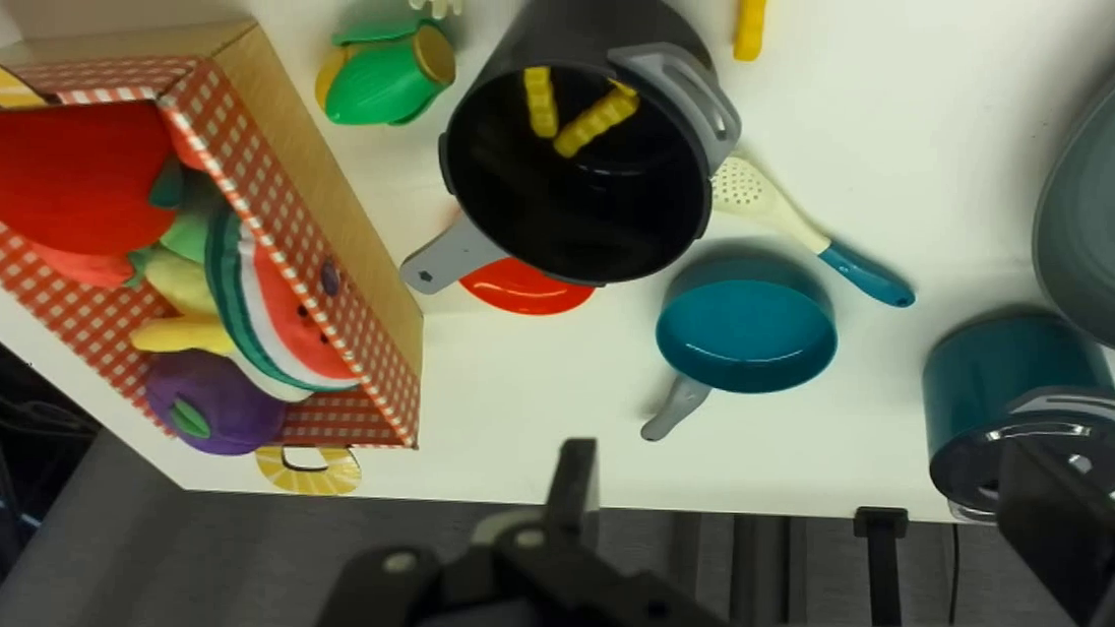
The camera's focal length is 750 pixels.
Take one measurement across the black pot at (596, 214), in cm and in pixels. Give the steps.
True size ≈ 12.7 cm
Edges: (440, 146), (733, 146)
Size in pixels = 733 - 440 = 293 px
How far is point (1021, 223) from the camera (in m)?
0.418
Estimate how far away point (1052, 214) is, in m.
0.384
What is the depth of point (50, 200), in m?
0.336
